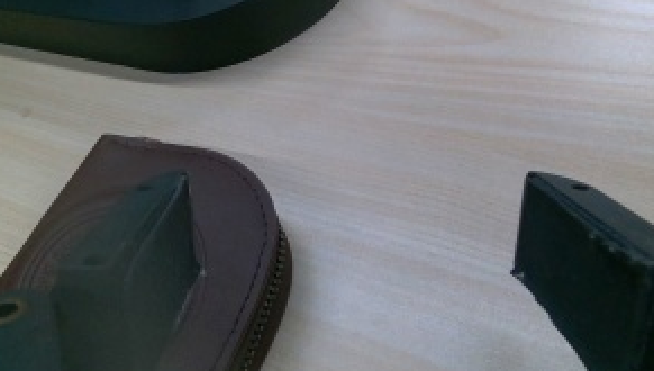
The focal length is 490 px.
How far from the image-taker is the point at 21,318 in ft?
0.200

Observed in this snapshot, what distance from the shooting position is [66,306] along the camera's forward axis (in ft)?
0.218

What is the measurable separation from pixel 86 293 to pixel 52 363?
14mm

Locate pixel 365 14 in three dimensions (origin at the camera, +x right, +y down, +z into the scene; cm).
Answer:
(1.7, -7.8, 22.2)

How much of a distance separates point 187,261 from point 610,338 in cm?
7.7

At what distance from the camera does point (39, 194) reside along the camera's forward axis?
203 millimetres

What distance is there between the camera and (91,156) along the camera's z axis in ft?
0.557

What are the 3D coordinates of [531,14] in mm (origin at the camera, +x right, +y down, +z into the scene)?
(84, -71, 202)

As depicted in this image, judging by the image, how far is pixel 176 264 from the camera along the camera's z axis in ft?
0.299

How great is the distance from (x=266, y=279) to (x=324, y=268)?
1.14 inches

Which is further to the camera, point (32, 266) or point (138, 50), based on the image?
point (138, 50)

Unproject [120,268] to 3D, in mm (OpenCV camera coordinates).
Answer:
(-29, 12, 68)

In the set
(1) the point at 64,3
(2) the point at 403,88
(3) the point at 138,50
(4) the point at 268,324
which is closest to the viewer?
(4) the point at 268,324

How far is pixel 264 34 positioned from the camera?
0.698 ft

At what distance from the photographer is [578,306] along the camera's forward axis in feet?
0.270

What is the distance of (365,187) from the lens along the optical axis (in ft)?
0.571

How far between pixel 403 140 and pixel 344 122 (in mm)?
25

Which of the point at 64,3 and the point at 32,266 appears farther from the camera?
the point at 64,3

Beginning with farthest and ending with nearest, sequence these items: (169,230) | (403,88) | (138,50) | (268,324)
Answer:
(138,50) > (403,88) > (268,324) > (169,230)

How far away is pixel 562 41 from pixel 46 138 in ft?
0.742

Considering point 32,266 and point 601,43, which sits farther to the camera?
point 601,43

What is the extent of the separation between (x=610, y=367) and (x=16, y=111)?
0.857 feet

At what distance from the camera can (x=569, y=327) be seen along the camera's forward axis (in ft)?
0.282
